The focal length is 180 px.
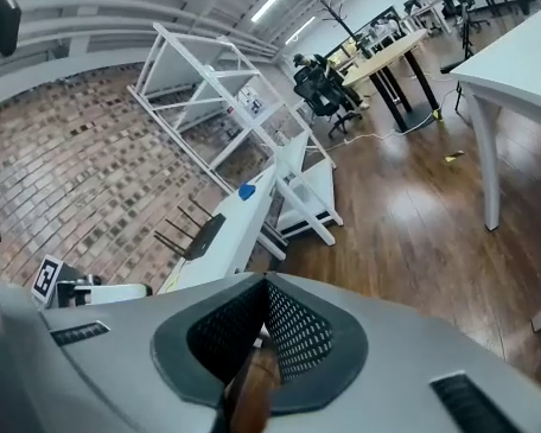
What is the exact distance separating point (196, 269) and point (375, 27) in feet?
20.52

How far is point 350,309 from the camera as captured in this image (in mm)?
73

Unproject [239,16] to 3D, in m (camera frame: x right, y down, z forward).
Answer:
(-0.652, -4.067, 2.227)

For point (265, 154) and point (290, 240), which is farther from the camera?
point (265, 154)

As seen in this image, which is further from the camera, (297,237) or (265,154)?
(265,154)

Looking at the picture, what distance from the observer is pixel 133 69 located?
1101 millimetres

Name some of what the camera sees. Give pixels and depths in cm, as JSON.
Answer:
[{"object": "router", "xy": [204, 235], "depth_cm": 85.2}]

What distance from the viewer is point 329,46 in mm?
3352

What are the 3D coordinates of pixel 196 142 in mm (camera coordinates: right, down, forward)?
(-684, -654, 1457)

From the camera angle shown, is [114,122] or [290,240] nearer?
[114,122]

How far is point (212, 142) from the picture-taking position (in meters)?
1.62

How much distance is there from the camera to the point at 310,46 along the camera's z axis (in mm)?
3481

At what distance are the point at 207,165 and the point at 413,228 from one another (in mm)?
1562

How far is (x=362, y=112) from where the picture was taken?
102.57 inches

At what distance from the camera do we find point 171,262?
3.346 feet

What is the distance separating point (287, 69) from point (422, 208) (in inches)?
207.41

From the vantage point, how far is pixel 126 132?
3.238 ft

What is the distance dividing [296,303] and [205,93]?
55.92 inches
